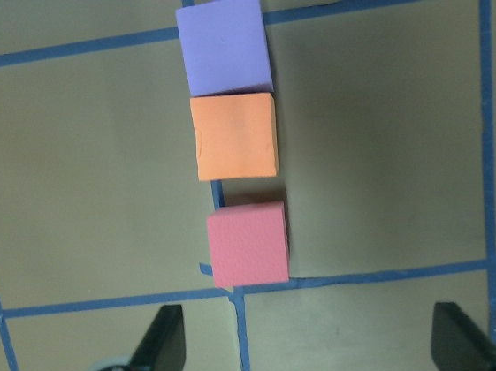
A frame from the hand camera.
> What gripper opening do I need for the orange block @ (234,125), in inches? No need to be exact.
approx. 2 inches
